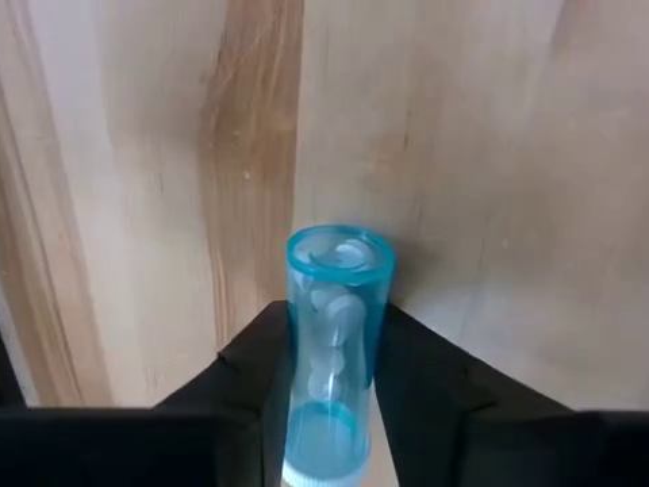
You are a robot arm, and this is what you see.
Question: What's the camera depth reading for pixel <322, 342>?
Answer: approximately 8.7 cm

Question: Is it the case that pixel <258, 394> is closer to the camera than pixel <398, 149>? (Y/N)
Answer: Y

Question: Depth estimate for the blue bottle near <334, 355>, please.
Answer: approximately 8.8 cm

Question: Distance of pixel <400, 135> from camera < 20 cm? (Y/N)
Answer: Y

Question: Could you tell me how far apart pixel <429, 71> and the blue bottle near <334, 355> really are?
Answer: approximately 5.6 cm

